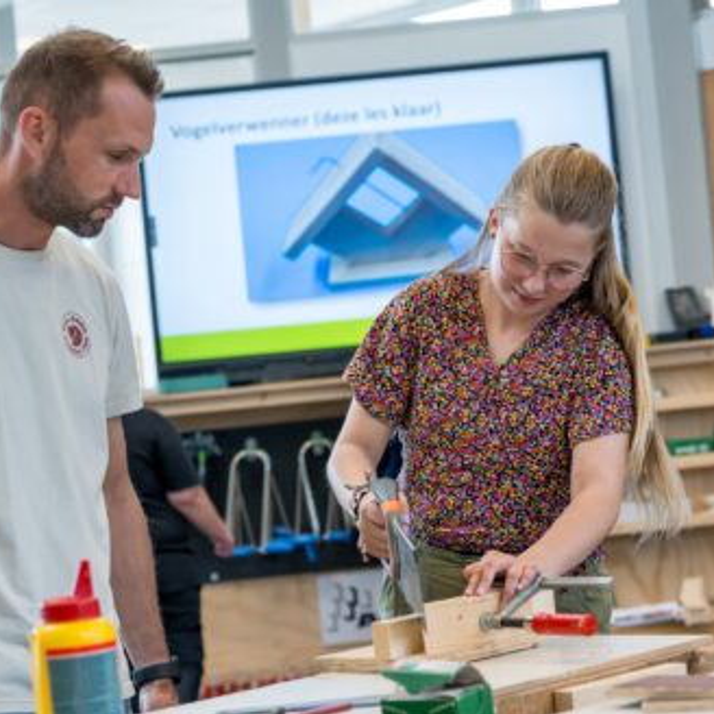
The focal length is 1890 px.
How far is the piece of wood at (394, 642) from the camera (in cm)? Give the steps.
Edges: (372, 639), (423, 639)
Physical span ≈ 7.9 cm
Apparent span = 423 - 372 = 51 px
Depth = focal length × physical span / apparent span = 1890 × 7.9 / 51 = 292.8 cm
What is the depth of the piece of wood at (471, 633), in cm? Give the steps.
Edges: (424, 653), (535, 636)
Physical span ≈ 17.1 cm
Apparent span = √((535 - 424)² + (653 - 636)²) = 112 px
Depth = focal length × physical span / apparent span = 1890 × 17.1 / 112 = 288.6 cm
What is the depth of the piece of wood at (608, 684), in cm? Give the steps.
Edges: (554, 703), (686, 669)
Physical span ≈ 18.8 cm
Apparent span = √((686 - 554)² + (703 - 669)²) = 136 px
Depth = focal length × physical span / apparent span = 1890 × 18.8 / 136 = 261.3 cm
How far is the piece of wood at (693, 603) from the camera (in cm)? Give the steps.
Edges: (688, 576), (699, 622)
Physical span ≈ 16.7 cm
Apparent span = √((699 - 688)² + (622 - 576)²) = 47 px
Depth = focal length × physical span / apparent span = 1890 × 16.7 / 47 = 671.6 cm
